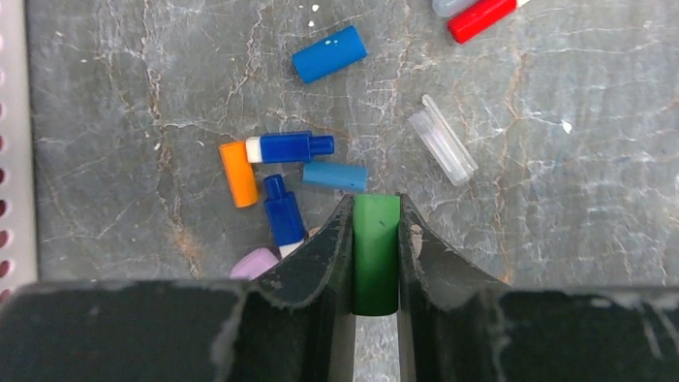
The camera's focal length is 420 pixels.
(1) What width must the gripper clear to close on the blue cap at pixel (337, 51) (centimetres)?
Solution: 1.5 centimeters
